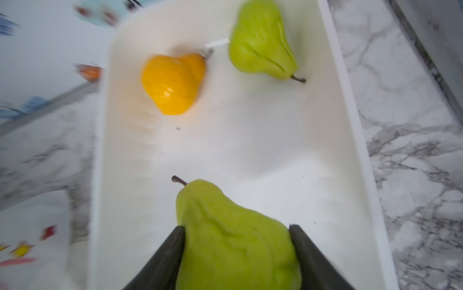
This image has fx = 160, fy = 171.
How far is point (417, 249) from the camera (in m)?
0.154
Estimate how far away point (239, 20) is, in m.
0.174
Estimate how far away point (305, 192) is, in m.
0.180
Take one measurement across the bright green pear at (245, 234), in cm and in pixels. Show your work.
Real size ≈ 5.1 cm
Edges: (185, 234), (289, 234)
Size in the image = 289 − 185 = 104 px
